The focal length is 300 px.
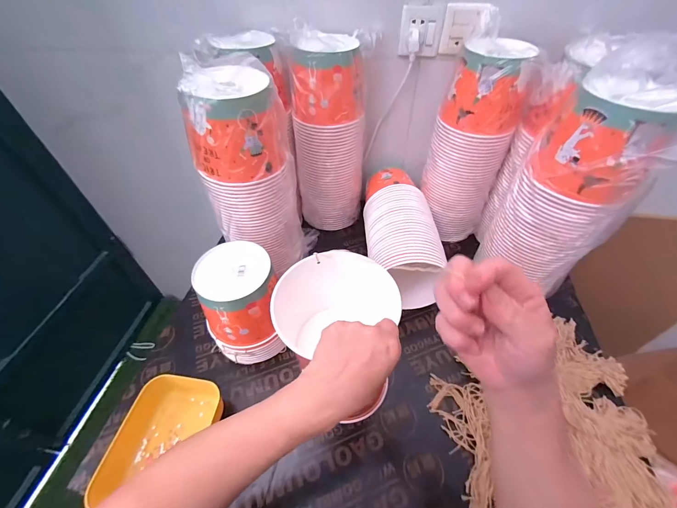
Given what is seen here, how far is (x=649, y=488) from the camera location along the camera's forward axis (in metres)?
0.441

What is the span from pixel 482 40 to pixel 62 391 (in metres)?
1.765

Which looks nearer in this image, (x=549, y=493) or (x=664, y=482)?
(x=549, y=493)

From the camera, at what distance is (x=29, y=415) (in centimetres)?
107.2

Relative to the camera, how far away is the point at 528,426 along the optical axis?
26.2 cm

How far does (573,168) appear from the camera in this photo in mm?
439

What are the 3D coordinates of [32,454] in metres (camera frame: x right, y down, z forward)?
(-1.110, 0.728, 1.085)

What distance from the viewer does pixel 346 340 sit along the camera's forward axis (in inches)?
11.79

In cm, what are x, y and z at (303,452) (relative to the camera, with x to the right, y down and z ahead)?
(-5.8, 33.0, 49.7)

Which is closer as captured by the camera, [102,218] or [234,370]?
[234,370]

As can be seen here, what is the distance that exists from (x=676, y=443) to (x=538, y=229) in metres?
0.939

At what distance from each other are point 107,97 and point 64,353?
1.012m

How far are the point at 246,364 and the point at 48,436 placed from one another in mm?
1165

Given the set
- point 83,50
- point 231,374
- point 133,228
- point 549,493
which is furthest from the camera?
point 133,228

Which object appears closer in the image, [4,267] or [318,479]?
[318,479]

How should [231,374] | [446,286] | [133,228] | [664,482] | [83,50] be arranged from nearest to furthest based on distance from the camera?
1. [446,286]
2. [231,374]
3. [664,482]
4. [83,50]
5. [133,228]

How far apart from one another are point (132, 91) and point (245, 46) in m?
0.918

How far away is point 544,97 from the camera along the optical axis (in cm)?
54.4

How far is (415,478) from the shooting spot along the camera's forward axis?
0.473 meters

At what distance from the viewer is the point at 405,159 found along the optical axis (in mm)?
831

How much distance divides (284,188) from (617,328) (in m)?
1.572

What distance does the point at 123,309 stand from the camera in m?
1.426

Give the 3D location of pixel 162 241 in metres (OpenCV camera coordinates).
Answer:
(-0.903, -0.065, 1.530)
